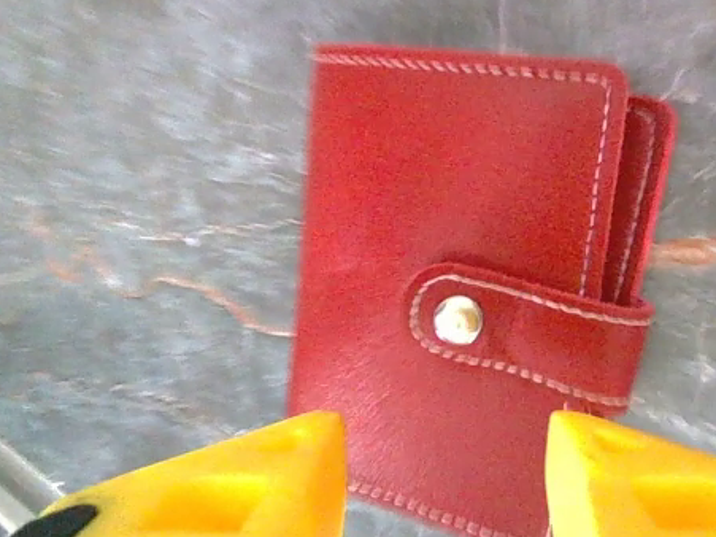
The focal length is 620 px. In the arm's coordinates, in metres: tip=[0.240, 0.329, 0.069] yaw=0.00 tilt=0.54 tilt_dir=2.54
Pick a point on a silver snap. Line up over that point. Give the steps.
Silver snap: at (459, 315)
Spot straight below the gripper: (525, 360)
Gap right in the picture ≈ -0.013 m
Gap up in the picture ≈ 0.008 m
Picture right, in the arm's axes = (cos(yaw), sin(yaw)) = (cos(0.00), sin(0.00)) = (1.000, 0.000)
Picture up, in the arm's axes = (-sin(yaw), cos(yaw)) = (0.000, 1.000)
Move = gap right · picture right + gap up · picture up = -0.013 · (1.000, 0.000) + 0.008 · (0.000, 1.000) = (-0.013, 0.008) m
Goal = tip + move = (0.240, 0.329) + (-0.013, 0.008) = (0.227, 0.337) m
Length of the move = √((-0.013)² + 0.008²) = 0.015 m
Lined up already (within 0.02 m)? 0.015 < 0.02, so yes
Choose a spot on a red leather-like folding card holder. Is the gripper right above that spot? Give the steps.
Red leather-like folding card holder: at (483, 188)
Spot straight below the gripper: (525, 360)
Gap right in the picture ≈ -0.010 m
Gap up in the picture ≈ 0.034 m
Picture right, in the arm's axes = (cos(yaw), sin(yaw)) = (cos(0.00), sin(0.00)) = (1.000, 0.000)
Picture up, in the arm's axes = (-sin(yaw), cos(yaw)) = (0.000, 1.000)
Move = gap right · picture right + gap up · picture up = -0.010 · (1.000, 0.000) + 0.034 · (0.000, 1.000) = (-0.010, 0.034) m
Goal = tip + move = (0.240, 0.329) + (-0.010, 0.034) = (0.230, 0.363) m
Length of the move = √((-0.010)² + 0.034²) = 0.035 m
Lined up (within 0.02 m)? 0.035 ≥ 0.02, so no
